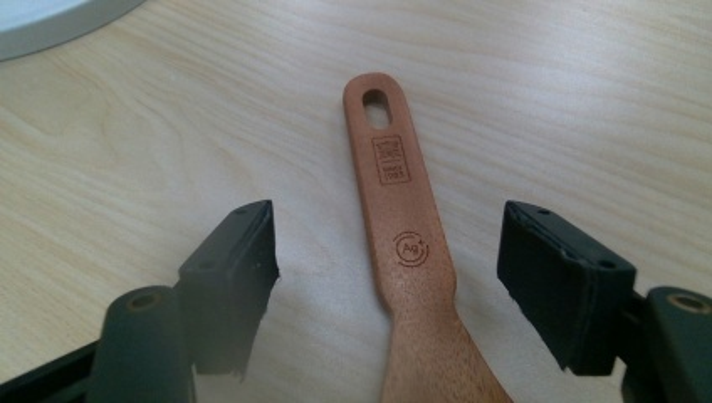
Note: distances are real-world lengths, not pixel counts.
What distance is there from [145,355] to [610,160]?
0.159 meters

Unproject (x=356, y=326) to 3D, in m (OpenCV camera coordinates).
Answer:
(0.000, 0.039, 0.113)

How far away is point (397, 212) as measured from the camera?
0.120 metres

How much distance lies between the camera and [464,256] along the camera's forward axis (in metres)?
0.123

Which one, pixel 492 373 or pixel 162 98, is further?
pixel 162 98

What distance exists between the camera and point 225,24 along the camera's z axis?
17.5 centimetres

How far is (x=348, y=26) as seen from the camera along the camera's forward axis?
17.4 centimetres

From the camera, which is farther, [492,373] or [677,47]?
[677,47]

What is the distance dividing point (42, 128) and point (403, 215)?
5.90 inches

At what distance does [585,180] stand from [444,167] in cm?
5.2

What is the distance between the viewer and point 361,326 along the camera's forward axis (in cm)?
11.3

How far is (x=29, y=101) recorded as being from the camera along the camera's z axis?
154 mm

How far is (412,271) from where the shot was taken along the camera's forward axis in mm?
111

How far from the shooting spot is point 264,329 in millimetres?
112

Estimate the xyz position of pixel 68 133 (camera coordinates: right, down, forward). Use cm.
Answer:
(-11.6, -2.7, 14.6)

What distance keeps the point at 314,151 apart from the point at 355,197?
2.5 cm

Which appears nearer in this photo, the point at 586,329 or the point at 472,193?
the point at 586,329
